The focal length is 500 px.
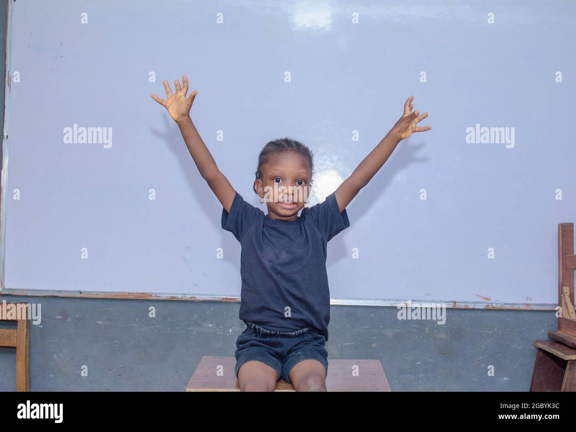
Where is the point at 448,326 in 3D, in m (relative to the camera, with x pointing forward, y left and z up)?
(2.41, -0.77, -0.53)

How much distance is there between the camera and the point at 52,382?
98.7 inches

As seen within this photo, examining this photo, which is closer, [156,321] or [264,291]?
[264,291]

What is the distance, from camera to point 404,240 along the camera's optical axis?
241 cm

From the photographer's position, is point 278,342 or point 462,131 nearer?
point 278,342

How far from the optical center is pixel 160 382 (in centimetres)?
246

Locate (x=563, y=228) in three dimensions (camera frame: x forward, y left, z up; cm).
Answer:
(234, -129, -6)

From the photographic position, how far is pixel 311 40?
243 cm

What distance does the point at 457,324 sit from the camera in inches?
94.9

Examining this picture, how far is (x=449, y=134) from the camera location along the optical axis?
2414 millimetres

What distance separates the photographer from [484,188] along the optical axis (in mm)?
2404

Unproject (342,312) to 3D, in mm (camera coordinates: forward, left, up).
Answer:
(2422, -264, -465)

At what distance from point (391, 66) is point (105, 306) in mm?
1830

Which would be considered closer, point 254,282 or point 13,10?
point 254,282

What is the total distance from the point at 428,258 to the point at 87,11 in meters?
2.07

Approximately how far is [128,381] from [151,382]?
117mm

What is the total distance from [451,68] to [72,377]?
7.88ft

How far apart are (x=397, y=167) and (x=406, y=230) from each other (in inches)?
12.1

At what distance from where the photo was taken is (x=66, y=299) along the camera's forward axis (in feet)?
8.18

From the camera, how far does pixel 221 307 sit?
2442 mm

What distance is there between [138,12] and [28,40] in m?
0.58
